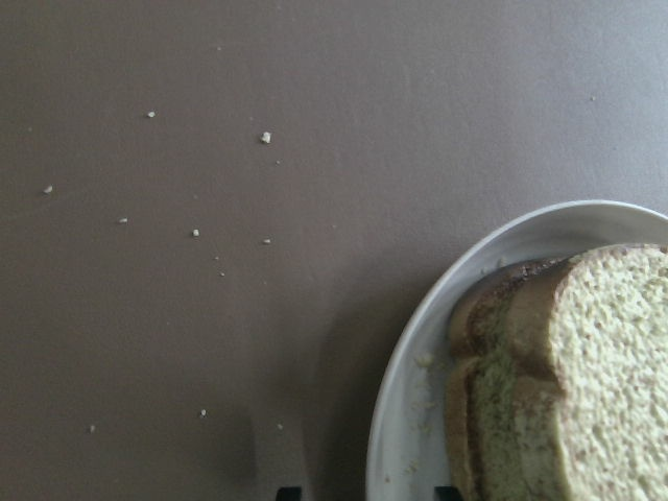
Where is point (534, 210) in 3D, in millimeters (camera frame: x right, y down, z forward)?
(79, -17, 192)

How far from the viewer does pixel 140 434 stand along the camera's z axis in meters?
0.160

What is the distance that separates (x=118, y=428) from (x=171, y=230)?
0.222 ft

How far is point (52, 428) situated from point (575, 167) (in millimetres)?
231

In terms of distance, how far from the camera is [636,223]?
0.205m

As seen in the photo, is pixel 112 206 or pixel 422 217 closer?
pixel 112 206

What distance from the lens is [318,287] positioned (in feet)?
0.597

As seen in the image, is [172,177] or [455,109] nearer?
[172,177]

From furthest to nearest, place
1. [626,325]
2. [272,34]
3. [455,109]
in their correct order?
[455,109]
[272,34]
[626,325]

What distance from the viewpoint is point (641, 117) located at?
23.7cm

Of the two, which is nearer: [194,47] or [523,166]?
[194,47]

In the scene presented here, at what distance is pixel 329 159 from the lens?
0.188m

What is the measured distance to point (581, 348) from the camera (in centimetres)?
15.1

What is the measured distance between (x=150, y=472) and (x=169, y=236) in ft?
0.259

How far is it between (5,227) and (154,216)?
0.148ft

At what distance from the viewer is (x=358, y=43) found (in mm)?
196

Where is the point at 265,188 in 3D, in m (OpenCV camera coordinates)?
(-0.025, -0.024, 0.180)

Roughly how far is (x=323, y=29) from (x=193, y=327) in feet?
0.408

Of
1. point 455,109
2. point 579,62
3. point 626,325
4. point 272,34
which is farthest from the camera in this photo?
point 579,62

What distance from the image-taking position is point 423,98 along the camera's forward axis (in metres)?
0.202

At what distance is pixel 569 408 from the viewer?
14.4 centimetres

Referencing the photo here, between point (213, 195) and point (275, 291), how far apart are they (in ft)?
0.134

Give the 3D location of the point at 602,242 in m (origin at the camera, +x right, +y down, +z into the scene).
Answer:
(0.114, -0.005, 0.206)
